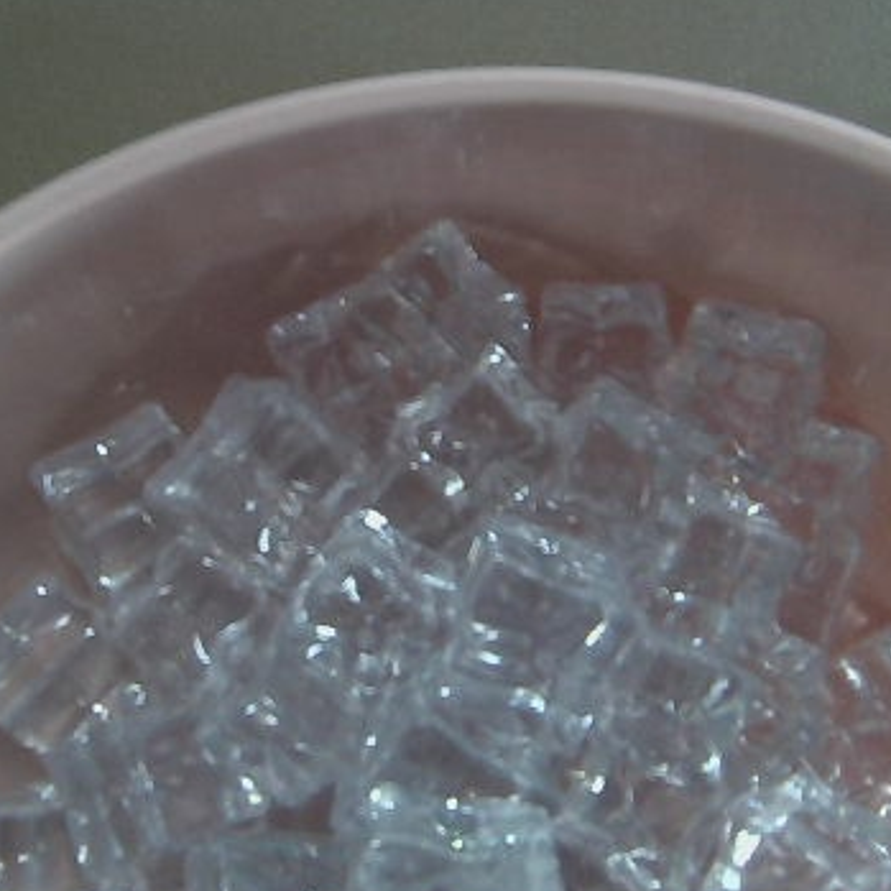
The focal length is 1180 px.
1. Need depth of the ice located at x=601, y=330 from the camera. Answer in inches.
7.0 inches, roughly.
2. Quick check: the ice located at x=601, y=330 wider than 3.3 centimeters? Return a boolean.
false
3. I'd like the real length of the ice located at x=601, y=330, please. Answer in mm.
20 millimeters, roughly.
